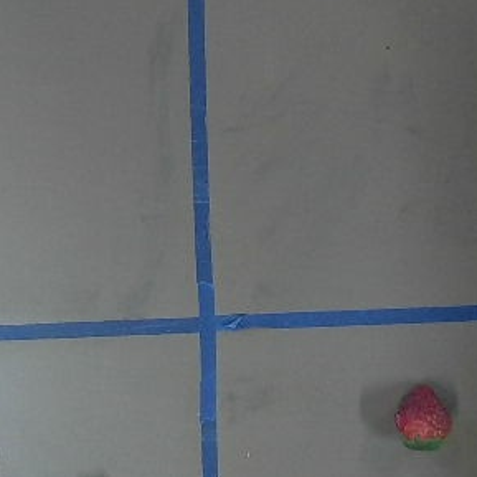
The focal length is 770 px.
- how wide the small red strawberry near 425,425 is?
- 3.0 cm.
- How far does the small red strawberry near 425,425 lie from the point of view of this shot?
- 45.9 cm.
